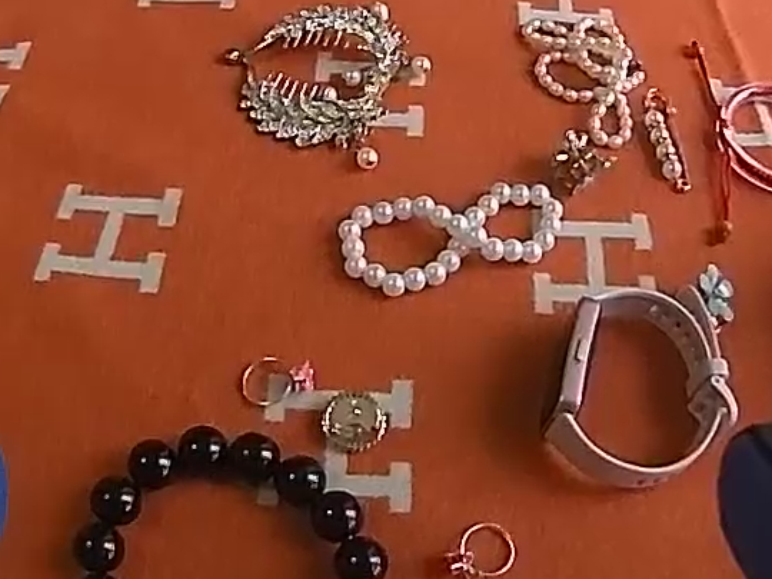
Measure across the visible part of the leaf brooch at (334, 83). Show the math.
Physical span: about 7.2 cm
Edges: (267, 135), (401, 32)
Span in the image = sqrt((401 - 267)^2 + (135 - 32)^2) = 169 px
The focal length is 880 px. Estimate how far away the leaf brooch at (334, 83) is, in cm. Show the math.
Depth = focal length * physical span / span in the image = 880 * 7.2 / 169 = 37.5 cm
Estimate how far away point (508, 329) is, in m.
0.29
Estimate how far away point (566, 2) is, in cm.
40.3
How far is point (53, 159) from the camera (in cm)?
32.9
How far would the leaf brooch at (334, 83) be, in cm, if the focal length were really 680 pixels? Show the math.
Depth = focal length * physical span / span in the image = 680 * 7.2 / 169 = 29.0 cm
